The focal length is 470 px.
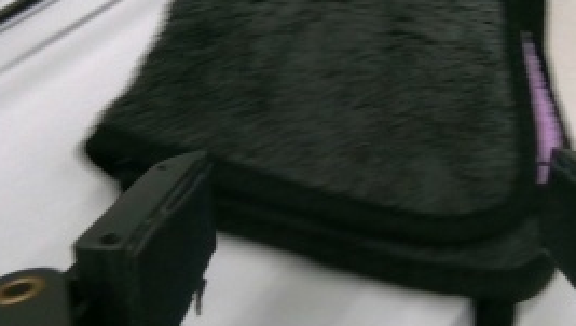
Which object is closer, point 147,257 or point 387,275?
point 147,257

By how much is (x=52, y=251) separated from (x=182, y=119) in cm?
6.0

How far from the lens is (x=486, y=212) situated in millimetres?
140

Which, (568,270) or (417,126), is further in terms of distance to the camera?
(417,126)

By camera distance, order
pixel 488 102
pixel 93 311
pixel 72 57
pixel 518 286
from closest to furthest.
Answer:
pixel 93 311 → pixel 518 286 → pixel 488 102 → pixel 72 57

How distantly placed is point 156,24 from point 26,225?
0.317 feet

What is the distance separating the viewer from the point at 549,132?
0.502ft

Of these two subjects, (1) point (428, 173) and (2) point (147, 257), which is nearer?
(2) point (147, 257)

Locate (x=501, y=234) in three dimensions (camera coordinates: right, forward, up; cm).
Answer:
(6.6, 13.8, -2.2)

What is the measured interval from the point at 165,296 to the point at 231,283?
3.07 inches

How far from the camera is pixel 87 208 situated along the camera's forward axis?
168 millimetres

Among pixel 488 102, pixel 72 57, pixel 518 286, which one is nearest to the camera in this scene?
pixel 518 286

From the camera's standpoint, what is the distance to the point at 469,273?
0.447ft

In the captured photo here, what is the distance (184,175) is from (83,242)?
24mm

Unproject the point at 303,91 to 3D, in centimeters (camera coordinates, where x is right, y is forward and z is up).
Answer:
(0.6, 16.4, 2.5)

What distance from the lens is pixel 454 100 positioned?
6.23 inches

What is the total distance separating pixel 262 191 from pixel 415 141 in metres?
0.053

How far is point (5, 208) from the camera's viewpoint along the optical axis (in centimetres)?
17.0

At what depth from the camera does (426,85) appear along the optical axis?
0.162 m

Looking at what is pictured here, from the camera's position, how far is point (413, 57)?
0.551ft

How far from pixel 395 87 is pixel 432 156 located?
0.029 metres

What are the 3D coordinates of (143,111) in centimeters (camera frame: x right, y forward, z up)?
(-4.8, 16.1, 1.7)

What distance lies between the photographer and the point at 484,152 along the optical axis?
14.8 cm
